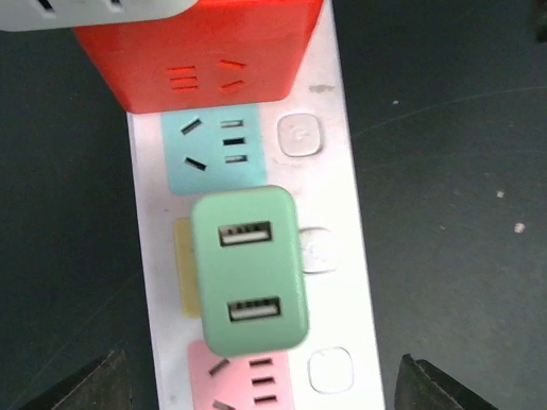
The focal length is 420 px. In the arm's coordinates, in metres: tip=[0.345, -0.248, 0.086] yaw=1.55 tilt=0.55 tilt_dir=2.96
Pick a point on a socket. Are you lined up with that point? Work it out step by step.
Socket: at (242, 395)
Where the gripper would land: (251, 346)
Gap right in the image ≈ -0.003 m
Gap up in the image ≈ -0.016 m
Image right, in the arm's axes = (cos(yaw), sin(yaw)) = (cos(1.55), sin(1.55)) = (0.021, 1.000)
Image up, in the arm's axes = (-sin(yaw), cos(yaw)) = (-1.000, 0.021)
Move = gap right × image right + gap up × image up = -0.003 × (0.021, 1.000) + (-0.016) × (-1.000, 0.021) = (0.016, -0.003) m
Goal = tip + move = (0.345, -0.248) + (0.016, -0.003) = (0.361, -0.251) m
Distance to move = √(0.016² + (-0.003)²) = 0.016 m
Lined up (within 0.02 m)? 0.016 < 0.02, so yes
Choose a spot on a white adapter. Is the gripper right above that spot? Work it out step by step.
White adapter: at (1, 4)
Where the gripper would land: (251, 346)
Gap right in the image ≈ -0.050 m
Gap up in the image ≈ 0.073 m
Image right, in the arm's axes = (cos(yaw), sin(yaw)) = (cos(1.55), sin(1.55)) = (0.021, 1.000)
Image up, in the arm's axes = (-sin(yaw), cos(yaw)) = (-1.000, 0.021)
Move = gap right × image right + gap up × image up = -0.050 × (0.021, 1.000) + 0.073 × (-1.000, 0.021) = (-0.074, -0.048) m
Goal = tip + move = (0.345, -0.248) + (-0.074, -0.048) = (0.271, -0.296) m
Distance to move = √((-0.074)² + (-0.048)²) = 0.088 m
Lined up (within 0.02 m)? 0.088 ≥ 0.02, so no
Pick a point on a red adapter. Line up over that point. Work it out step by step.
Red adapter: at (233, 50)
Where the gripper would land: (251, 346)
Gap right in the image ≈ -0.008 m
Gap up in the image ≈ 0.083 m
Image right, in the arm's axes = (cos(yaw), sin(yaw)) = (cos(1.55), sin(1.55)) = (0.021, 1.000)
Image up, in the arm's axes = (-sin(yaw), cos(yaw)) = (-1.000, 0.021)
Move = gap right × image right + gap up × image up = -0.008 × (0.021, 1.000) + 0.083 × (-1.000, 0.021) = (-0.083, -0.006) m
Goal = tip + move = (0.345, -0.248) + (-0.083, -0.006) = (0.262, -0.254) m
Distance to move = √((-0.083)² + (-0.006)²) = 0.083 m
Already lined up (within 0.02 m)? 0.083 ≥ 0.02, so no
